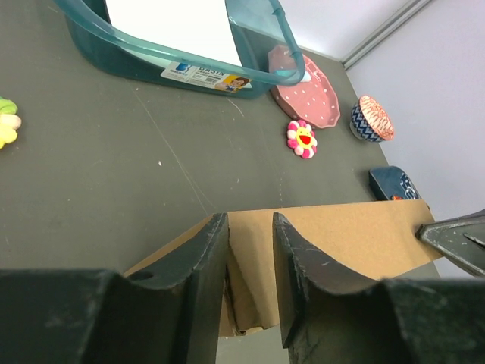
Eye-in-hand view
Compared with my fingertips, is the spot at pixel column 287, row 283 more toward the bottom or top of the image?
bottom
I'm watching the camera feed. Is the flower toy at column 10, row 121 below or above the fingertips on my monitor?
above
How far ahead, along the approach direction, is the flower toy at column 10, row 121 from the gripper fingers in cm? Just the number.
13.0
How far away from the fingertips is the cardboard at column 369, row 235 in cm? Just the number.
12.0
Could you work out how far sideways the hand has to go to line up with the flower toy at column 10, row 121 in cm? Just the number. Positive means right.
-21.6
